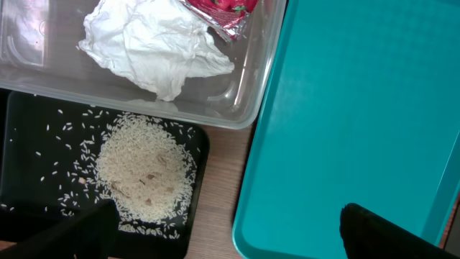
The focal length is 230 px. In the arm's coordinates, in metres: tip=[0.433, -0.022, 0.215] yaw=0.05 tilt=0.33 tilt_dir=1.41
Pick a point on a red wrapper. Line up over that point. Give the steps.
Red wrapper: at (224, 14)
Where the gripper would land: (218, 133)
Gap right in the picture ≈ 0.006 m
Gap up in the picture ≈ 0.138 m
Picture right, in the arm's axes = (cos(yaw), sin(yaw)) = (cos(0.05), sin(0.05)) = (0.999, 0.050)
Picture up, in the arm's axes = (-sin(yaw), cos(yaw)) = (-0.050, 0.999)
Move = gap right * picture right + gap up * picture up = 0.006 * (0.999, 0.050) + 0.138 * (-0.050, 0.999) = (-0.001, 0.138) m
New position = tip + move = (0.433, -0.022) + (-0.001, 0.138) = (0.432, 0.116) m
Distance to move = sqrt((-0.001)^2 + 0.138^2) = 0.138 m
Lined up before moving (within 0.02 m)? 0.138 >= 0.02, so no
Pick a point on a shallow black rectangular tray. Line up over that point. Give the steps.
Shallow black rectangular tray: at (32, 112)
Where the gripper would land: (218, 133)
Gap right in the picture ≈ -0.236 m
Gap up in the picture ≈ 0.027 m
Picture right, in the arm's axes = (cos(yaw), sin(yaw)) = (cos(0.05), sin(0.05)) = (0.999, 0.050)
Picture up, in the arm's axes = (-sin(yaw), cos(yaw)) = (-0.050, 0.999)
Move = gap right * picture right + gap up * picture up = -0.236 * (0.999, 0.050) + 0.027 * (-0.050, 0.999) = (-0.237, 0.015) m
New position = tip + move = (0.433, -0.022) + (-0.237, 0.015) = (0.196, -0.007) m
Distance to move = sqrt((-0.237)^2 + 0.015^2) = 0.237 m
Lined up before moving (within 0.02 m)? 0.237 >= 0.02, so no
